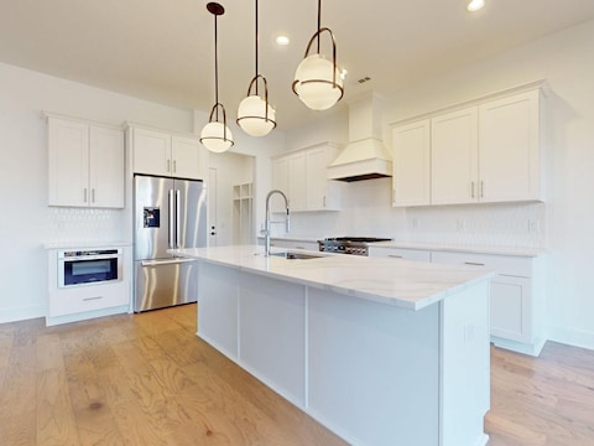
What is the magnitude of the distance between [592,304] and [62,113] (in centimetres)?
619

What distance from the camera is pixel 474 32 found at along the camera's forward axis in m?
2.91

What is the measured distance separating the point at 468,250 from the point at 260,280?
6.55ft

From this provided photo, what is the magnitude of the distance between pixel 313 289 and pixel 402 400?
0.75m

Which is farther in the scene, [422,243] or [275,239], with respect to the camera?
[275,239]

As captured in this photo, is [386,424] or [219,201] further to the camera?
[219,201]

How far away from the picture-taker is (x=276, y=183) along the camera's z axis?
239 inches

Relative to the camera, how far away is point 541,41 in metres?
2.99

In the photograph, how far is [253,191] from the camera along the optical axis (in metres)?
6.26

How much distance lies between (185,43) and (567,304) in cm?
451

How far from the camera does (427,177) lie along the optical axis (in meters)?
3.62

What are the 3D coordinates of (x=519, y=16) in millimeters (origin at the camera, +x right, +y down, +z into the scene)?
(1945, -1800, 2644)

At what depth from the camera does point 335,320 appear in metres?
1.79

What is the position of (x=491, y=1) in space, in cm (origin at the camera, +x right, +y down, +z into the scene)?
(159, -180, 248)

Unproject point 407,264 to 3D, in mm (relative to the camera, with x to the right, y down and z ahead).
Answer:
(743, 276, 2083)

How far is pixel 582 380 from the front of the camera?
84.8 inches

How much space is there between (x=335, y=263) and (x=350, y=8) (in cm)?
212

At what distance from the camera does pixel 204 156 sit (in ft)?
16.2

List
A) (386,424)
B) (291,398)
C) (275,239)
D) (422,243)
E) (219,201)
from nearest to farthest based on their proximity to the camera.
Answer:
(386,424)
(291,398)
(422,243)
(275,239)
(219,201)

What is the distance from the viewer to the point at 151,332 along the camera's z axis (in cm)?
354

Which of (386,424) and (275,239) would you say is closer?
(386,424)

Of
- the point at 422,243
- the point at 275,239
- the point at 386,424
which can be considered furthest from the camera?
the point at 275,239

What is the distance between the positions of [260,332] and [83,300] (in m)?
2.74
